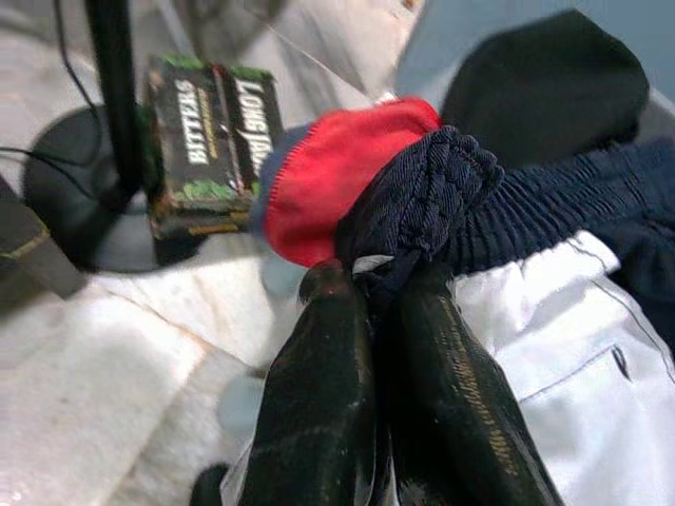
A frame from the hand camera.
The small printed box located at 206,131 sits 605 mm from the camera.
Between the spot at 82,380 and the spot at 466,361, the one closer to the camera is the spot at 466,361.
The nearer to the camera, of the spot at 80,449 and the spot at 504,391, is the spot at 504,391.
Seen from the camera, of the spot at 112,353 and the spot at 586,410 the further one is the spot at 112,353.
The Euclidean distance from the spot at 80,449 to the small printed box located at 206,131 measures 472 mm.
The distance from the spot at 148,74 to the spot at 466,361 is 695 mm.
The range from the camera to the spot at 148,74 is 623 mm.
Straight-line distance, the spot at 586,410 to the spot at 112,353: 660 mm.
